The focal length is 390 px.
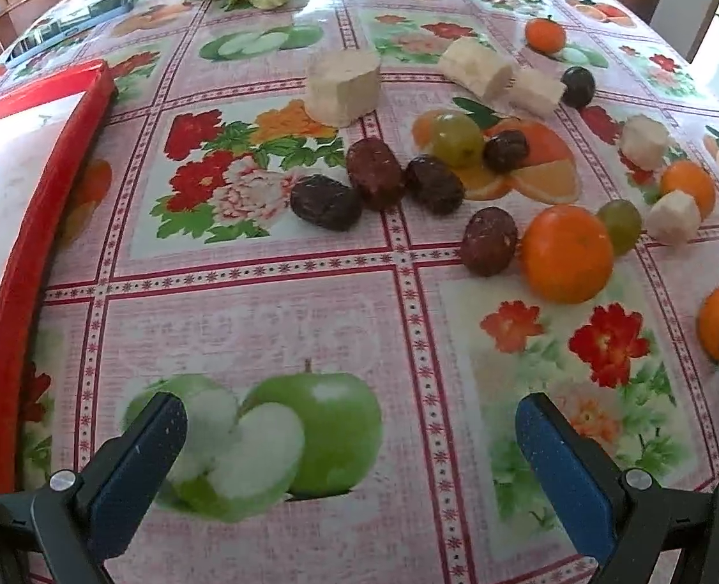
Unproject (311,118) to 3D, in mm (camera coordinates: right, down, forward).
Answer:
(-24, -87, 182)

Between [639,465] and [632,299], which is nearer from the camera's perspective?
[639,465]

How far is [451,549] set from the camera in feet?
0.320

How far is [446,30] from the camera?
242 millimetres

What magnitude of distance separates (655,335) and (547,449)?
9.1 cm

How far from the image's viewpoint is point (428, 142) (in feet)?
0.584

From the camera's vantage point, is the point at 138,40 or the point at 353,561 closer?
the point at 353,561

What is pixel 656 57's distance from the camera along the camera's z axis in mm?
257

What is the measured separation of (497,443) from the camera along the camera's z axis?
11.4 centimetres

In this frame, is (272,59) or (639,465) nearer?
(639,465)

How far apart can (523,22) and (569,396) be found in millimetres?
322

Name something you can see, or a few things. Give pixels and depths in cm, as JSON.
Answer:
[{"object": "fruit-and-flower printed oilcloth", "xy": [254, 308], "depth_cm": 13.4}]

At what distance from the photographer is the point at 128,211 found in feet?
0.504

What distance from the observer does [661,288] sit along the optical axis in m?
0.144

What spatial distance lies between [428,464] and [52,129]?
28.4 cm

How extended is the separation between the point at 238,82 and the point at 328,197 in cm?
12.3

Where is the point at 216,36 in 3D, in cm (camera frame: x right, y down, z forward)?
(-10.6, -18.8, 23.3)

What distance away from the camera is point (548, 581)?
8.9 centimetres
